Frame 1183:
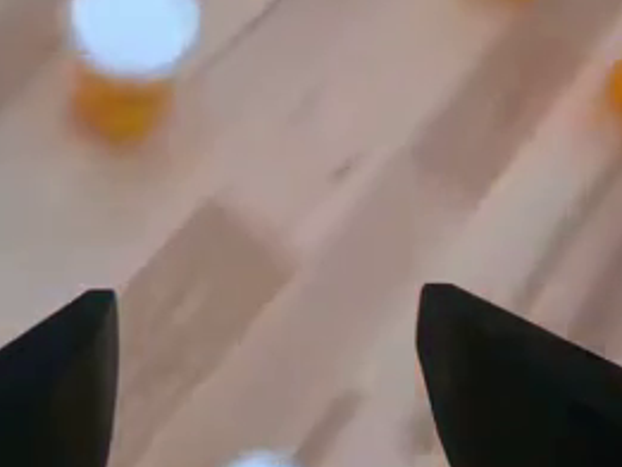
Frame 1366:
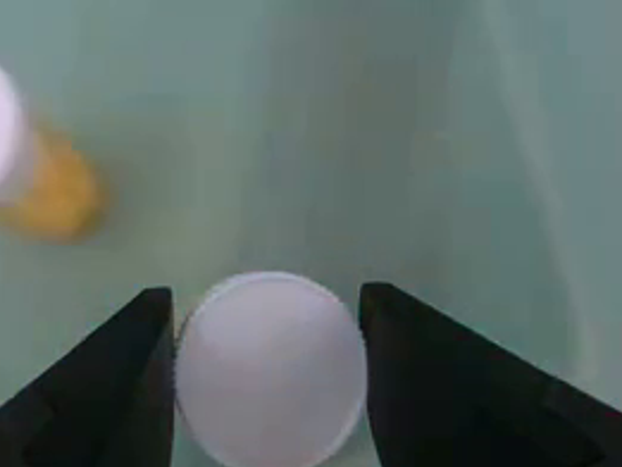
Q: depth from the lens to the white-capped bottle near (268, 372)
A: 9.9 centimetres, roughly.
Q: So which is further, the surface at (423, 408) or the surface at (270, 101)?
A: My answer is the surface at (270, 101).
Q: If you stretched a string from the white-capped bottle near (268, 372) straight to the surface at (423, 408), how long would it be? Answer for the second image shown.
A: Best guess: 2.2 centimetres.
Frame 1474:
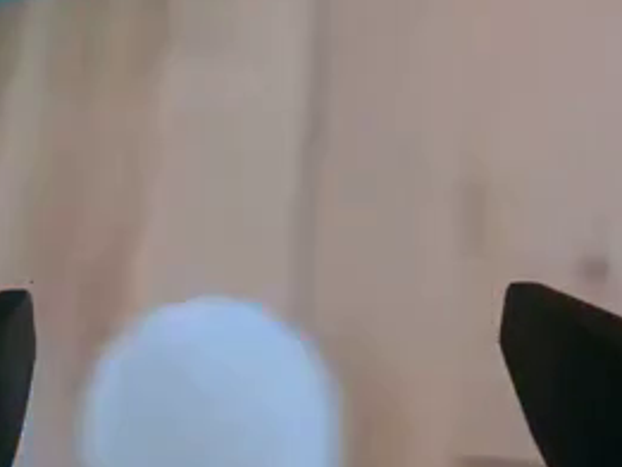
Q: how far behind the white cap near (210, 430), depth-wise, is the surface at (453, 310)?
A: 7.5 centimetres behind.
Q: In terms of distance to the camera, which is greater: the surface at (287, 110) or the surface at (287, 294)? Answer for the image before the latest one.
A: The surface at (287, 110) lies farther out.
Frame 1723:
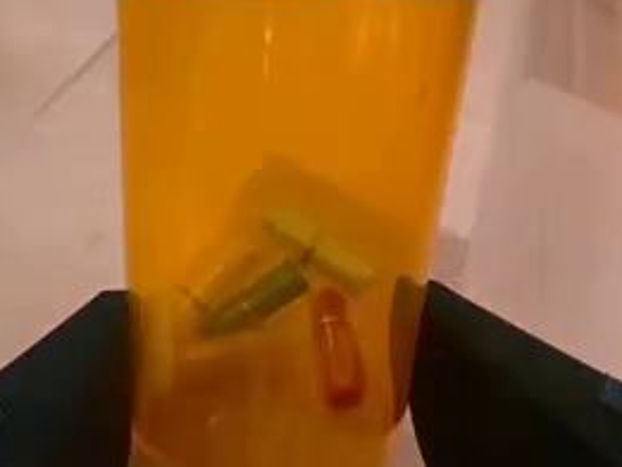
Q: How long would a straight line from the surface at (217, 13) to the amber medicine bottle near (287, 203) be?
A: Approximately 2.1 centimetres.
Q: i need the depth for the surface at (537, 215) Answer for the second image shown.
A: Around 16.9 centimetres.
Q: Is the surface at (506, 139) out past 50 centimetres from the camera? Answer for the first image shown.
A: Nope
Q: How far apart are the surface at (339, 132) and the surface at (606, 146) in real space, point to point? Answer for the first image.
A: ~13.9 centimetres
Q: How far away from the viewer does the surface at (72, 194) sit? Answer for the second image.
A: Close to 14.9 centimetres.
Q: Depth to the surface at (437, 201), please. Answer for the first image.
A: The surface at (437, 201) sits about 35.9 centimetres away.
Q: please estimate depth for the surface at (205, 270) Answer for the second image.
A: Somewhere near 16.5 centimetres.
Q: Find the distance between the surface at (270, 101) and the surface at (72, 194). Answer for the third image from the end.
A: I'd say 4.8 centimetres.
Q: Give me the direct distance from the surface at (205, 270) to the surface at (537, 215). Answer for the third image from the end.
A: Straight line: 7.0 centimetres.
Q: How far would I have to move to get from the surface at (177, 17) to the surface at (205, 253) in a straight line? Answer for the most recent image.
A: Just about 2.6 centimetres.
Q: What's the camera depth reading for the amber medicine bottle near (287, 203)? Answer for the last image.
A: That's 8.1 centimetres.
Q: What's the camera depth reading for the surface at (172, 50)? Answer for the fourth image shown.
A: Around 7.5 centimetres.
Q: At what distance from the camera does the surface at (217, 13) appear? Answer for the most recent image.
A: Depth: 7.2 centimetres.
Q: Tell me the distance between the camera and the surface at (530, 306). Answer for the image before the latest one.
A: About 10.5 centimetres.
